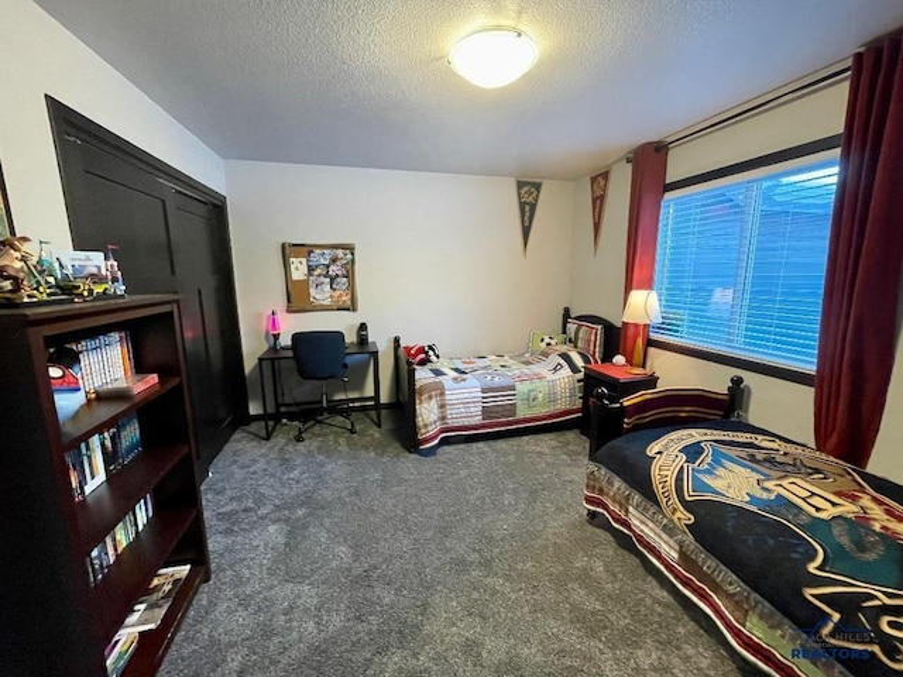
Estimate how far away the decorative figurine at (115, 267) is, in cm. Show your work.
Edges: (110, 244), (120, 295)
Real size: about 19.2 cm
Size in the image = sqrt((120 - 110)^2 + (295 - 244)^2) = 52 px
Focal length: about 370 px
Distance from the camera = focal length * real size / size in the image = 370 * 19.2 / 52 = 136.6 cm
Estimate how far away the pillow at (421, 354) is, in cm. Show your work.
Edges: (404, 354), (439, 354)
Real size: about 34.3 cm
Size in the image = 439 - 404 = 35 px
Distance from the camera = focal length * real size / size in the image = 370 * 34.3 / 35 = 362.6 cm
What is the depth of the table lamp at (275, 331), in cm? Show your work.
Edges: (274, 309), (273, 349)
Real size: about 37.6 cm
Size in the image = sqrt((274 - 273)^2 + (349 - 309)^2) = 40 px
Distance from the camera = focal length * real size / size in the image = 370 * 37.6 / 40 = 347.8 cm
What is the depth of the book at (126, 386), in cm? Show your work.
Edges: (95, 397), (158, 376)
Real size: about 24.0 cm
Size in the image = sqrt((158 - 95)^2 + (397 - 376)^2) = 66 px
Distance from the camera = focal length * real size / size in the image = 370 * 24.0 / 66 = 134.5 cm
